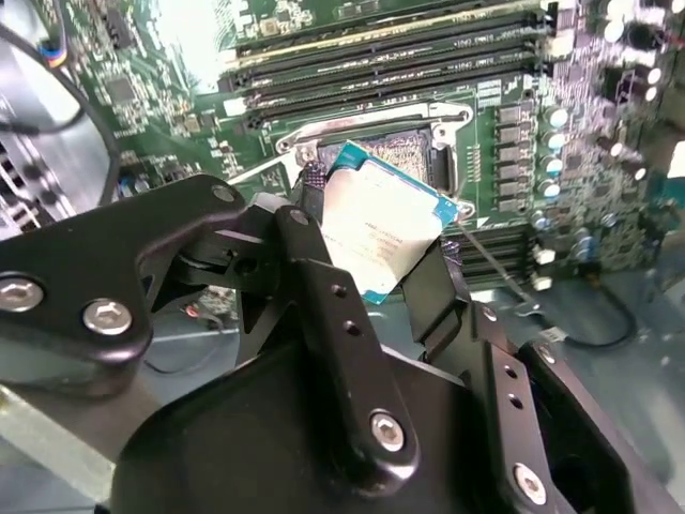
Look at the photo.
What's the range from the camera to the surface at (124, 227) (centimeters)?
I'd estimate 8 centimeters.
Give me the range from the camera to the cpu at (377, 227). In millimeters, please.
It's 146 millimeters away.
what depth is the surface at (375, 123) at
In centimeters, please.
Roughly 22 centimeters from the viewpoint.
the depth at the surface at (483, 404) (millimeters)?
It's roughly 81 millimeters from the lens.
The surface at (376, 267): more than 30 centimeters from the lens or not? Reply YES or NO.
NO
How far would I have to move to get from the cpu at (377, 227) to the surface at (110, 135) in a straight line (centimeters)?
About 16 centimeters.
